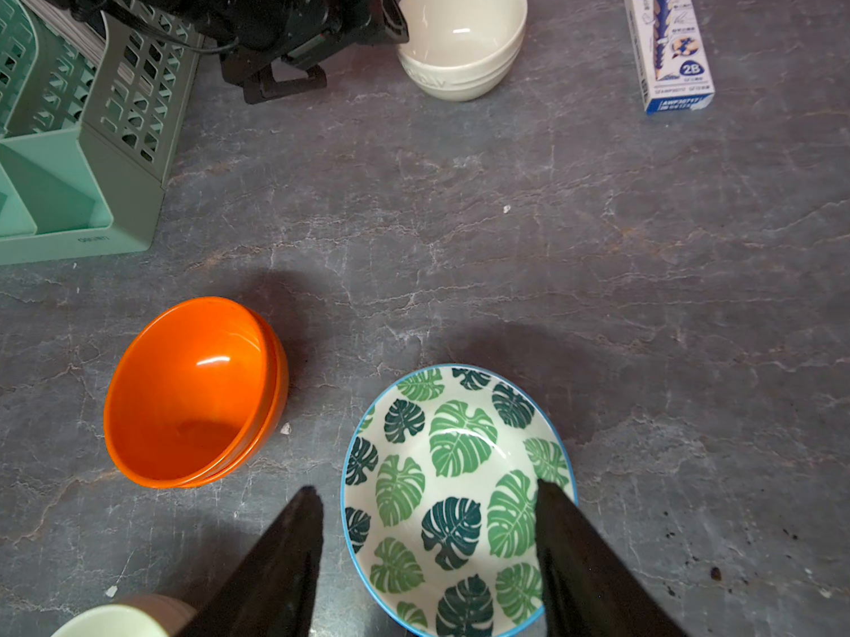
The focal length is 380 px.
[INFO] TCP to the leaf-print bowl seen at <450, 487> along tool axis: 10.0 cm
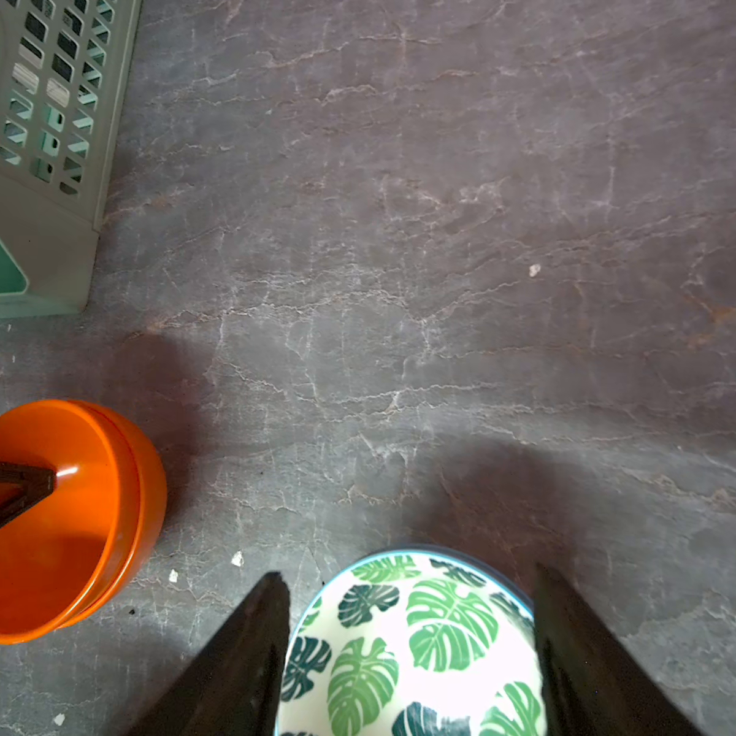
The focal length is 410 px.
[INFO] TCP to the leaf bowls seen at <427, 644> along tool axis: 5.6 cm
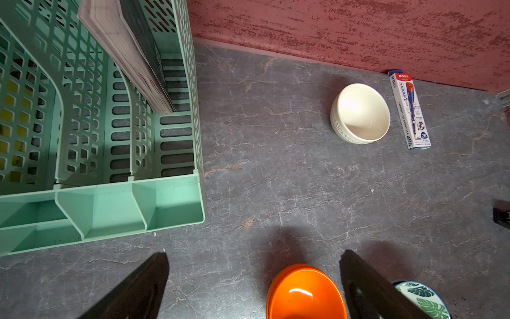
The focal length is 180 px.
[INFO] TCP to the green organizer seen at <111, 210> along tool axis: 14.5 cm
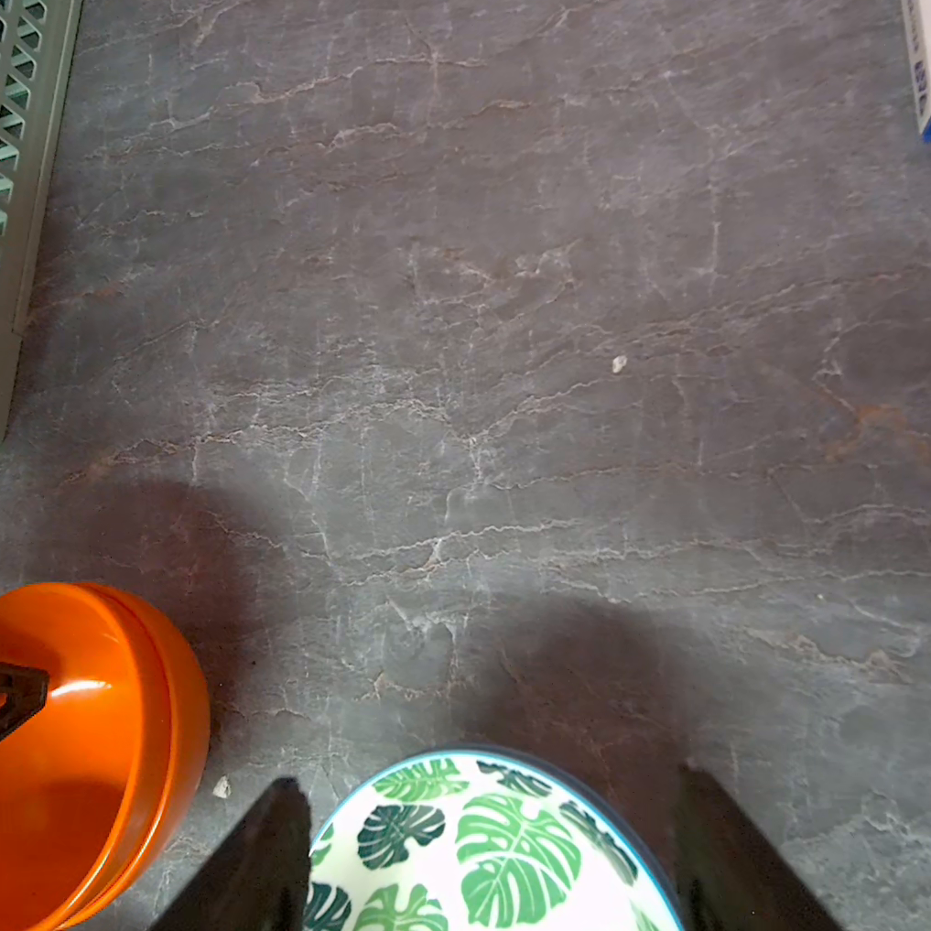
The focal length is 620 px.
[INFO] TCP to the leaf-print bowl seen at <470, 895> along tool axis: 6.4 cm
